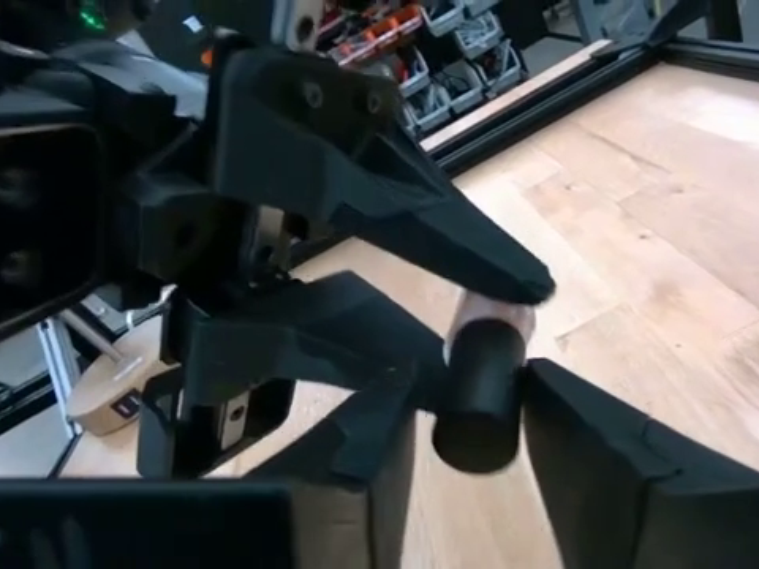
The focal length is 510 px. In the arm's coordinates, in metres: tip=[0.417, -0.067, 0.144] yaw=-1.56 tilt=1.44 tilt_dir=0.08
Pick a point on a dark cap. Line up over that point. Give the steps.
Dark cap: pixel (478, 388)
Going straight down, the gripper lands at: (466, 374)
Error right in the picture: about 0.005 m
Error up in the picture: about -0.015 m
Picture right, in the arm's axes = (cos(yaw), sin(yaw)) = (cos(-1.56), sin(-1.56)) = (0.011, -1.000)
Picture up, in the arm's axes = (-sin(yaw), cos(yaw)) = (1.000, 0.011)
Move = error right * picture right + error up * picture up = 0.005 * (0.011, -1.000) + (-0.015) * (1.000, 0.011) = (-0.015, -0.005) m
New position = tip + move = (0.417, -0.067) + (-0.015, -0.005) = (0.402, -0.072) m
Distance to move = sqrt((-0.015)^2 + (-0.005)^2) = 0.016 m
Lined up before the move (within 0.02 m)? 0.016 < 0.02, so yes
